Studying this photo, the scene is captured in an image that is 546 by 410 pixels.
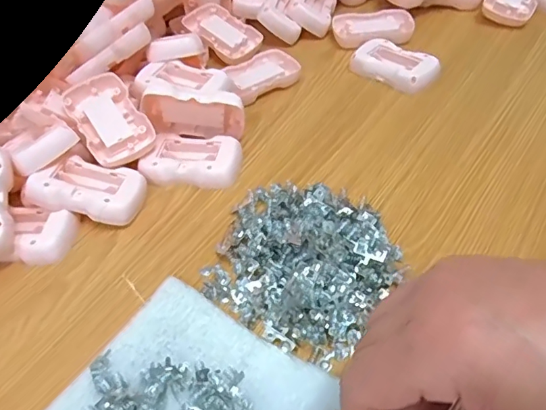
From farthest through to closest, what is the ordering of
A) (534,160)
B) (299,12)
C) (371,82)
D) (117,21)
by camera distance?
(299,12) → (371,82) → (117,21) → (534,160)

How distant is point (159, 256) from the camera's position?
0.363 metres

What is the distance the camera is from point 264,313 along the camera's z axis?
314 mm

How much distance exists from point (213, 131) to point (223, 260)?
5.47 inches

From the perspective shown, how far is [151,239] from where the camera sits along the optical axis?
0.376m

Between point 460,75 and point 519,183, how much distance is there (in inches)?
6.35

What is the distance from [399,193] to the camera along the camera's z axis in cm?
39.3

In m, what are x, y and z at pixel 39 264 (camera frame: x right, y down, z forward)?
(-0.176, 0.045, 0.364)

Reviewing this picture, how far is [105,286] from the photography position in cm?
34.8

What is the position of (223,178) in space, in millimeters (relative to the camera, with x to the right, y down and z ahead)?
(-42, -22, 406)

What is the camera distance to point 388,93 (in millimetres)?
483

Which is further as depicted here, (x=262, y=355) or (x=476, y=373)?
(x=262, y=355)

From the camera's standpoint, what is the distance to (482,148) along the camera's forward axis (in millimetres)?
421

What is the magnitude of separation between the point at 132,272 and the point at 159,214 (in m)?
0.060

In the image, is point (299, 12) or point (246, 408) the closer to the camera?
point (246, 408)

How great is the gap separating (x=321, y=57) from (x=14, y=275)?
37.0 cm

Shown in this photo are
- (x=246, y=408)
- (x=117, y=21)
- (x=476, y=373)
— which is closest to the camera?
(x=476, y=373)

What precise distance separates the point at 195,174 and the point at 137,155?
0.056 meters

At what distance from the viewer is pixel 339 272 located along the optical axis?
1.036ft

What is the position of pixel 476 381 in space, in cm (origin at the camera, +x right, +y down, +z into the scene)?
(6.8, 5.9, 16.1)

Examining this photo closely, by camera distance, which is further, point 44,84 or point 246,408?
point 44,84

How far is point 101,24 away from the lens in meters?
0.442

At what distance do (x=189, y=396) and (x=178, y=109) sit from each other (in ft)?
0.795
